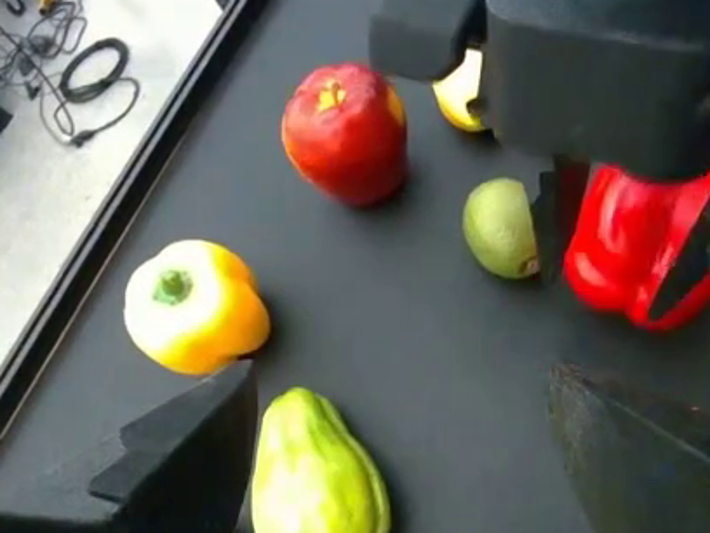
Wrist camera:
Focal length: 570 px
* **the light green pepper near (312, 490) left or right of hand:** Left
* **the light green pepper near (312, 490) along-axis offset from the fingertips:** 5.1 in
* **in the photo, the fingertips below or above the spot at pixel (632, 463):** Above
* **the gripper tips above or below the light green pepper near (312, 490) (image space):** Above
